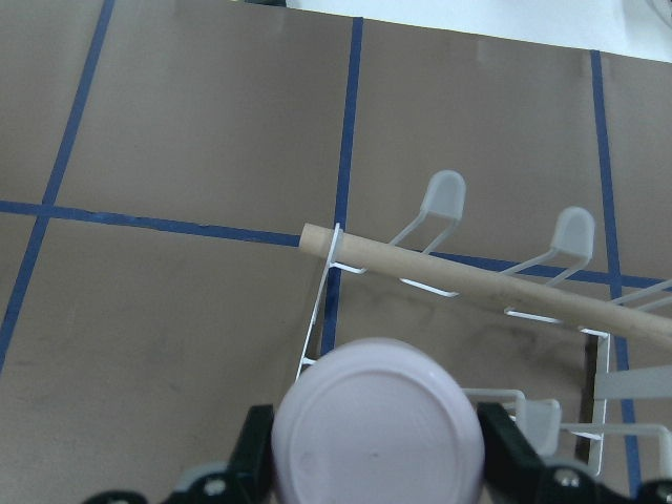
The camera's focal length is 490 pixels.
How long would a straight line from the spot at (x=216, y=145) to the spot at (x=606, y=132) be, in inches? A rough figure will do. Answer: About 14 inches.
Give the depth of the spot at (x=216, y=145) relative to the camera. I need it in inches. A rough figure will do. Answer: About 17 inches.
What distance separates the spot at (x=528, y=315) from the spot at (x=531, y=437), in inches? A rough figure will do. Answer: About 7 inches.
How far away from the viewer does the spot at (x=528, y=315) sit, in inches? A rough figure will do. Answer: About 15 inches.
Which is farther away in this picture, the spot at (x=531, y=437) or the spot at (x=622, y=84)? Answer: The spot at (x=622, y=84).
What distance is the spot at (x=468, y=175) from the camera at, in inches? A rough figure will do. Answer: About 17 inches.
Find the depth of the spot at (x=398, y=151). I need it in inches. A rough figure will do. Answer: About 17 inches.
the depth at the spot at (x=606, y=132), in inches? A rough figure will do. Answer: About 18 inches.
